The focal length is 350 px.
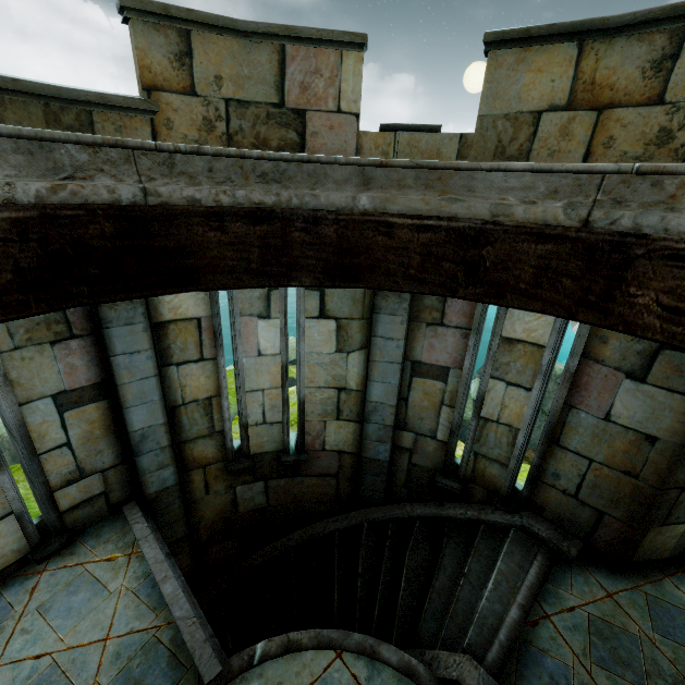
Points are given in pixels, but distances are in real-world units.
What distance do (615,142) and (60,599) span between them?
7577 millimetres

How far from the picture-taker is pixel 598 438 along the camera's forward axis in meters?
4.19

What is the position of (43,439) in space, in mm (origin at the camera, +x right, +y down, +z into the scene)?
(-3437, 1115, 4007)

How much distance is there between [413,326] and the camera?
4963 millimetres

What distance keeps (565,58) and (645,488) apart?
4.66 m

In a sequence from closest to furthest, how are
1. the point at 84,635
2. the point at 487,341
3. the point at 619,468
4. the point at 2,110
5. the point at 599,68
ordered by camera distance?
the point at 2,110
the point at 599,68
the point at 84,635
the point at 619,468
the point at 487,341

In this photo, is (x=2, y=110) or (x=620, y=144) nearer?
(x=2, y=110)

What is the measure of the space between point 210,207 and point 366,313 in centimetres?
351

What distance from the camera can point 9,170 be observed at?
48.9 inches

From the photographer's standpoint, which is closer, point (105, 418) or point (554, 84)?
point (554, 84)

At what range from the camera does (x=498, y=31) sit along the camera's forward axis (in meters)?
3.47

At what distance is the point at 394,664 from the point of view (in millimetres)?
3500

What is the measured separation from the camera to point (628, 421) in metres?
3.93

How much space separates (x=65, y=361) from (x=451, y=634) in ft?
17.5

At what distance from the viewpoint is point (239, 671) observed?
3.40 metres

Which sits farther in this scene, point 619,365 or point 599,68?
point 619,365

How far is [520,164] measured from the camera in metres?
1.61

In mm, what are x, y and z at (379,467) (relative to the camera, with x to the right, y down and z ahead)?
(639, 2160, 6001)

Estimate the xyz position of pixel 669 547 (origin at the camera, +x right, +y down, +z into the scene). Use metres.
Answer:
(4.12, 2.59, 4.39)

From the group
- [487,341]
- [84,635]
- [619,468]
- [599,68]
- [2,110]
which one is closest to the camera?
[2,110]

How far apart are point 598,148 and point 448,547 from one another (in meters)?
5.33

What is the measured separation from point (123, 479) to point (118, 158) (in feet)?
15.8

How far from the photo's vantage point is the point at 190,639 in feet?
11.7
